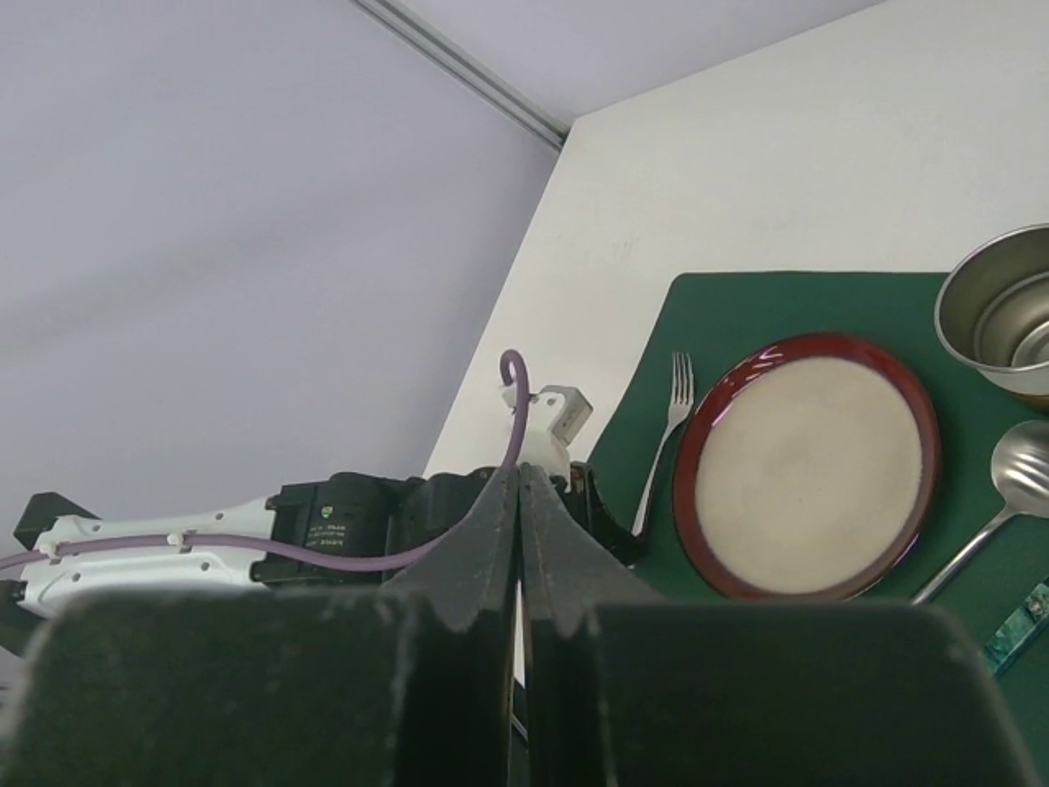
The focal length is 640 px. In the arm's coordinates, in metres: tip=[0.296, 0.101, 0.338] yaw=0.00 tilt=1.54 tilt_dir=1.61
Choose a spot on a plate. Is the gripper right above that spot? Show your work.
Plate: at (807, 471)
Going straight down, the gripper lands at: (1033, 681)
Error right in the image ≈ -0.074 m
Error up in the image ≈ 0.149 m
Image right, in the arm's axes = (cos(yaw), sin(yaw)) = (cos(0.00), sin(0.00)) = (1.000, 0.000)
Image up, in the arm's axes = (-sin(yaw), cos(yaw)) = (0.000, 1.000)
Move = error right × image right + error up × image up = -0.074 × (1.000, 0.000) + 0.149 × (0.000, 1.000) = (-0.074, 0.149) m
Goal = tip + move = (0.296, 0.101) + (-0.074, 0.149) = (0.222, 0.250) m
Length of the move = √((-0.074)² + 0.149²) = 0.166 m
Lined up (within 0.02 m)? 0.166 ≥ 0.02, so no
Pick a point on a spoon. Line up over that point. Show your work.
Spoon: at (1021, 451)
Going straight down, the gripper lands at: (1033, 681)
Error right in the image ≈ 0.046 m
Error up in the image ≈ 0.102 m
Image right, in the arm's axes = (cos(yaw), sin(yaw)) = (cos(0.00), sin(0.00)) = (1.000, 0.000)
Image up, in the arm's axes = (-sin(yaw), cos(yaw)) = (0.000, 1.000)
Move = error right × image right + error up × image up = 0.046 × (1.000, 0.000) + 0.102 × (0.000, 1.000) = (0.046, 0.102) m
Goal = tip + move = (0.296, 0.101) + (0.046, 0.102) = (0.342, 0.203) m
Length of the move = √(0.046² + 0.102²) = 0.112 m
Lined up before moving (within 0.02 m)? 0.112 ≥ 0.02, so no
